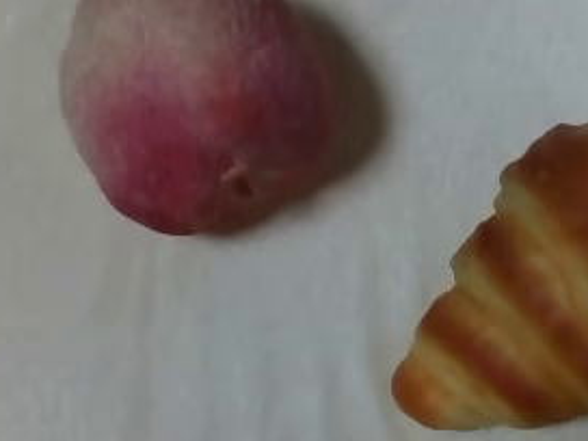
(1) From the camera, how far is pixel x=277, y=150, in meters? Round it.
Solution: Roughly 0.34 m from the viewpoint.
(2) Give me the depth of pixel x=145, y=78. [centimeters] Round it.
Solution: Somewhere near 32 cm.
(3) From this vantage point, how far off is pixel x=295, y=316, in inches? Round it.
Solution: Depth: 15 in.
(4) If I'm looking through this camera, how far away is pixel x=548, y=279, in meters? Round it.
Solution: It's roughly 0.33 m from the lens.
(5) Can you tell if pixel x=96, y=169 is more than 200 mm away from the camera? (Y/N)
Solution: Y.
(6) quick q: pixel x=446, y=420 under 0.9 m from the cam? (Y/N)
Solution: Y.
